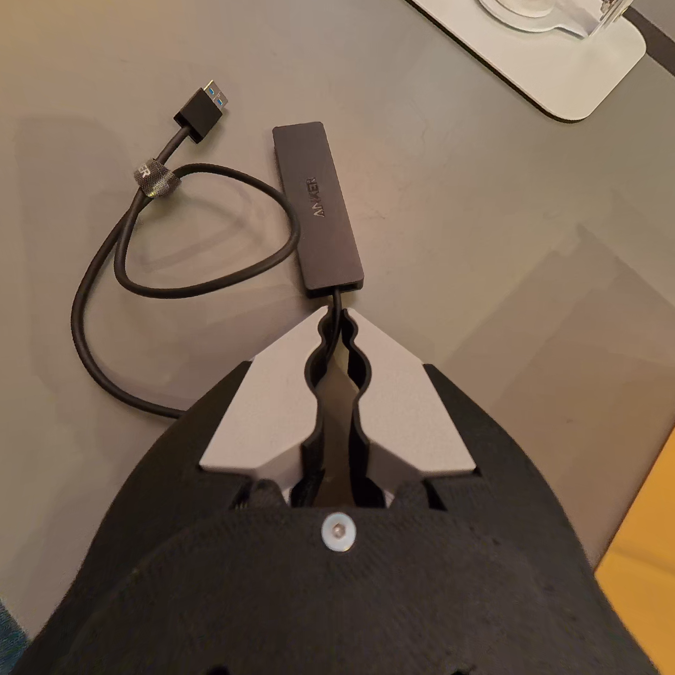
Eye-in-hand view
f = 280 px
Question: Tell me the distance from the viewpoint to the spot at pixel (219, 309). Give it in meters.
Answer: 0.15 m

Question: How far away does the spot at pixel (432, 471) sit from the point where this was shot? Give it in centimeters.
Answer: 6 cm

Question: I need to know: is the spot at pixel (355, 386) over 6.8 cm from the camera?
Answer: yes

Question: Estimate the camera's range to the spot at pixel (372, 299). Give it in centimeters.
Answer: 16 cm

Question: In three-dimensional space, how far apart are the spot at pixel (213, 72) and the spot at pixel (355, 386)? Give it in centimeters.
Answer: 22 cm

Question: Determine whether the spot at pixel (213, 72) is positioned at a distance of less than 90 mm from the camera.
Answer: no

